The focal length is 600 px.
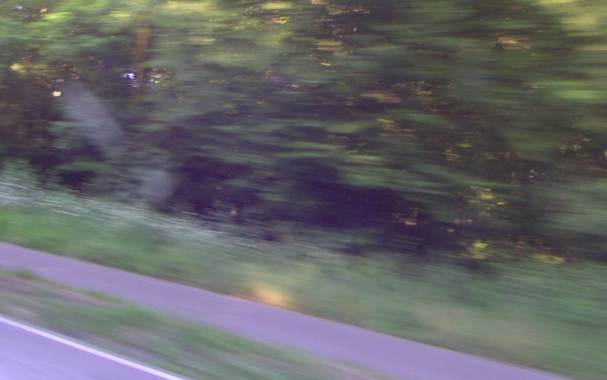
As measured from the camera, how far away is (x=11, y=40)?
45.4ft

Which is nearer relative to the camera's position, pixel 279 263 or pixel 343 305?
pixel 343 305

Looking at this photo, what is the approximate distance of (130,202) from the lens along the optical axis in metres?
13.1

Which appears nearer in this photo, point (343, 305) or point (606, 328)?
point (606, 328)

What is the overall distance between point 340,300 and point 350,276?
0.80m

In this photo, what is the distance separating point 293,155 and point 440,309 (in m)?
3.02

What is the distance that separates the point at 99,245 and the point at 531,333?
6966 millimetres

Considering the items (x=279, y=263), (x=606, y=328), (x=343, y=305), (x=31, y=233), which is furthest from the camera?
(x=31, y=233)

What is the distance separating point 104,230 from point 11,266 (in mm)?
2458

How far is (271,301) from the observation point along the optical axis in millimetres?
9084

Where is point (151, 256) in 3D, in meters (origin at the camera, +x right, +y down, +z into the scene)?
(-2.79, 1.18, 10.77)

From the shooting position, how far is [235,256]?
36.2 ft

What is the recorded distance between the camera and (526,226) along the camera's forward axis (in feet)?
53.0

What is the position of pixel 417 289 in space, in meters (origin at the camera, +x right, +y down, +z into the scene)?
(1.68, 1.43, 9.34)

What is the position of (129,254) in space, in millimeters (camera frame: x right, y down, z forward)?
(-3082, 1085, 10341)

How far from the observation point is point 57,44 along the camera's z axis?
13588 millimetres

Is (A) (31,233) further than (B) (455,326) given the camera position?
Yes

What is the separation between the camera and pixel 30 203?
42.8 ft

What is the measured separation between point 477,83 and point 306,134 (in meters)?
3.03

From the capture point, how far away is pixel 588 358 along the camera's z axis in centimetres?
757

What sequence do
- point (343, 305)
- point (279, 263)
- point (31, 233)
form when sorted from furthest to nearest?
point (31, 233), point (279, 263), point (343, 305)

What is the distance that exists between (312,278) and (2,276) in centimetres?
452

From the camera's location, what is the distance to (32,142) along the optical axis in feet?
61.5
